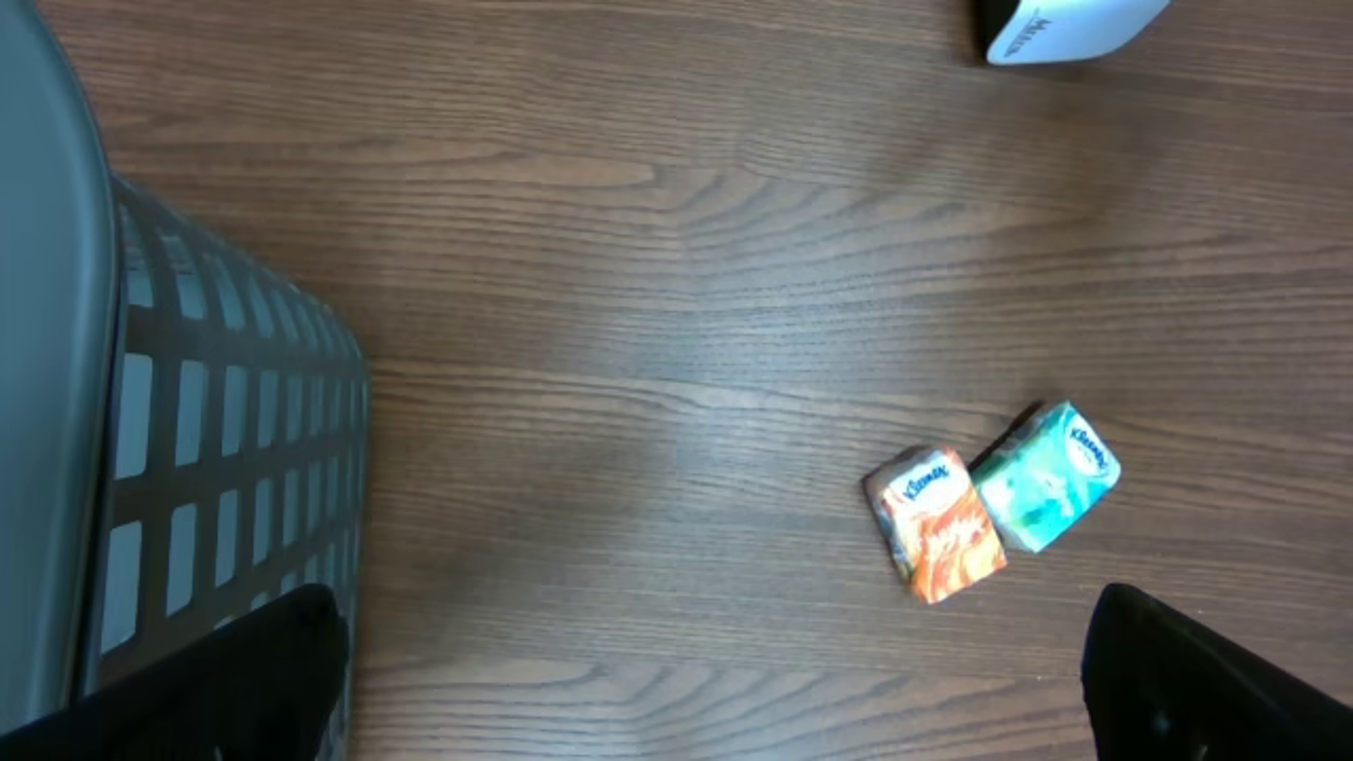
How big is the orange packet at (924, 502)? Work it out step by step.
Real size ~ 7.8 cm
Edges: (902, 456), (963, 586)
Size in pixels = sqrt((963 - 902)**2 + (586 - 456)**2) = 144 px
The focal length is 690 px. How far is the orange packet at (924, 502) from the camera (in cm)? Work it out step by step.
Distance = focal length * real size / size in pixels = 690 * 7.8 / 144 = 37.4 cm
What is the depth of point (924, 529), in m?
0.375
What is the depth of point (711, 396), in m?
0.396
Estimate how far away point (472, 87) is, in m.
0.387
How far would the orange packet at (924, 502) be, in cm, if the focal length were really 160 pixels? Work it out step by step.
Distance = focal length * real size / size in pixels = 160 * 7.8 / 144 = 8.7 cm
